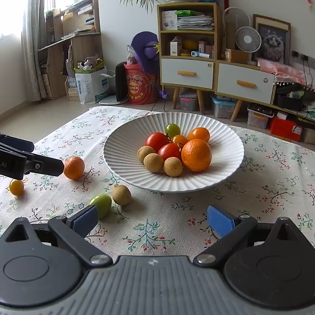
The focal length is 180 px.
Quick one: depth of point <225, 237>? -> 6.9cm, roughly.
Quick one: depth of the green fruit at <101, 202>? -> 20.1cm, roughly.
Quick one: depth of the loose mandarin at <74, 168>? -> 25.3cm, roughly.
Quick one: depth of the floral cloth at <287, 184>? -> 23.7cm, roughly.
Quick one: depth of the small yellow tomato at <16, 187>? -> 22.6cm, roughly.
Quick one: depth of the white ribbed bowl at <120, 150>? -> 27.0cm, roughly.
